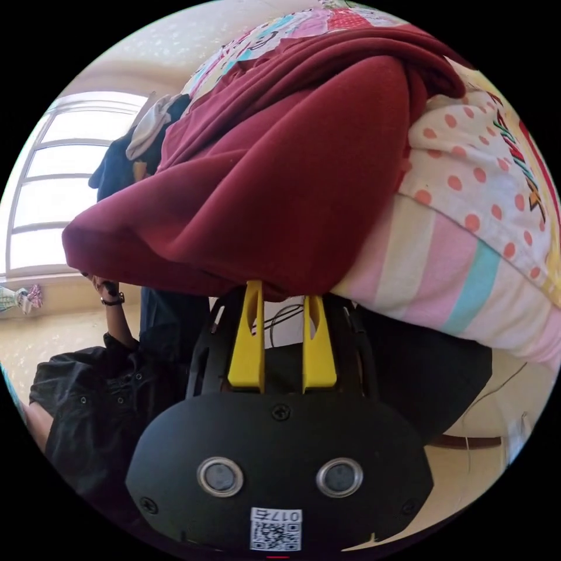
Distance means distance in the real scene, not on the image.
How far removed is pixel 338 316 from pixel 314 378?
39 mm

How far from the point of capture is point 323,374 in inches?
2.40

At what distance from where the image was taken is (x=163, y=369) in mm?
302

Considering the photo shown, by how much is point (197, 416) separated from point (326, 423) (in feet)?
0.140

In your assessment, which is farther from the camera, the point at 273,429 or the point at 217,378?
the point at 217,378

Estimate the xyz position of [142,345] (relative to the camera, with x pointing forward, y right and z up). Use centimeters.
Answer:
(34.8, -39.8, -17.3)

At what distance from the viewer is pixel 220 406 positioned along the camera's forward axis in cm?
4.4

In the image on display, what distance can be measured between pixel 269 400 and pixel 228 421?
0.016 m

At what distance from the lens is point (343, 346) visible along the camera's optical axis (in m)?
0.071

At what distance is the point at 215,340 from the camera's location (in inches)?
2.97

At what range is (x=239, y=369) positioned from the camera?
62 millimetres

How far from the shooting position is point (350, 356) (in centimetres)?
6.6

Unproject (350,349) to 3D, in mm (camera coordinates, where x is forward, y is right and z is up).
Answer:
(69, 32, -30)

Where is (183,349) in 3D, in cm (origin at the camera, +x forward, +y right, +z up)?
(38.3, -26.8, -17.8)

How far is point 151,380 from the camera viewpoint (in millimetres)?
252

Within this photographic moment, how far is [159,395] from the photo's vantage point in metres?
0.239

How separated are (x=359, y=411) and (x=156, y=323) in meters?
0.569

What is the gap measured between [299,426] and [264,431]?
1.1 centimetres

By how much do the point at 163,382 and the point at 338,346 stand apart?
40.3 centimetres
